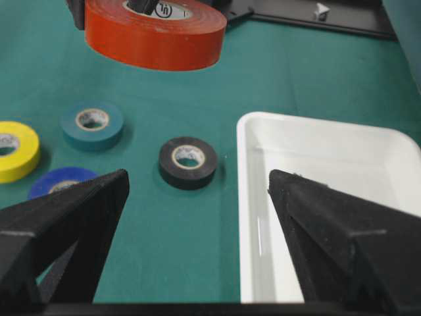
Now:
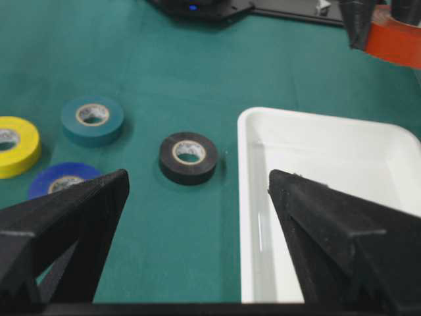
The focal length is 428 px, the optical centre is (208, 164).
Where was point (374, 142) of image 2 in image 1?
[374, 147]
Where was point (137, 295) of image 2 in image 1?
[136, 300]
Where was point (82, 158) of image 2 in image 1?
[82, 163]
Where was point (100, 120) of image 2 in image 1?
[100, 125]
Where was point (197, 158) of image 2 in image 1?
[197, 163]
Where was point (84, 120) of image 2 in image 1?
[84, 125]
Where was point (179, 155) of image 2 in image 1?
[178, 160]
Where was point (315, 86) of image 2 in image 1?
[314, 91]
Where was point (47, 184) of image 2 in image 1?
[47, 188]
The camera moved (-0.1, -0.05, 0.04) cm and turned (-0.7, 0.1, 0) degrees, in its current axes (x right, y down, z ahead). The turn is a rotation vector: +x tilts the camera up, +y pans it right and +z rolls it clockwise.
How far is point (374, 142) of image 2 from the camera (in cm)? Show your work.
Match in image 1: (374, 147)
Lens distortion: small
With the camera's turn undone = (374, 147) rotated by (0.7, -0.1, 0) degrees = (373, 142)
Parallax in x = 373 − 374 = -1 px, too small to triangulate
Depth ≈ 52.8 cm
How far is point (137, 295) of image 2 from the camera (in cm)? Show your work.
Match in image 1: (136, 300)
Lens distortion: small
With the camera's turn undone = (136, 300) rotated by (0.7, -0.1, 0) degrees = (136, 294)
Parallax in x = 136 − 137 = -1 px, too small to triangulate
Depth ≈ 37.1 cm
